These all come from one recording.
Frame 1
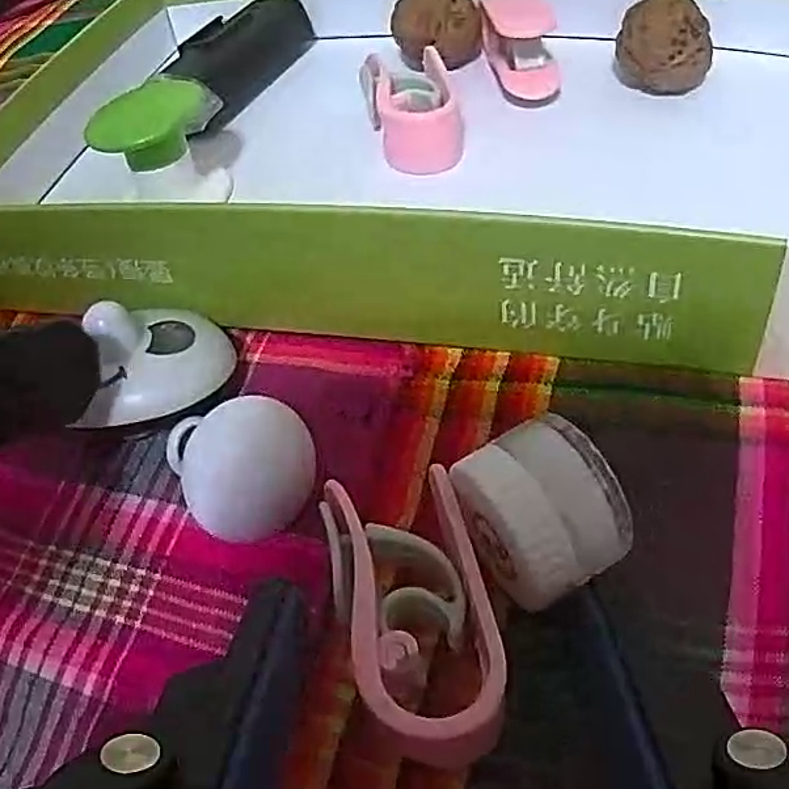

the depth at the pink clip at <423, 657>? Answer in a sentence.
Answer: Its depth is about 0.111 metres.
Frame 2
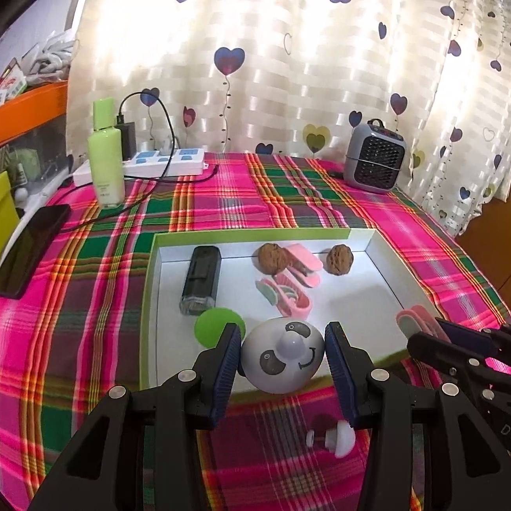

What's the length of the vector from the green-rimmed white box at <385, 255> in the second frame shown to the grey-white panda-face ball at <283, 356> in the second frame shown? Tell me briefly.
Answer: ~0.200 metres
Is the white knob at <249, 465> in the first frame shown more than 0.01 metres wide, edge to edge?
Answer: yes
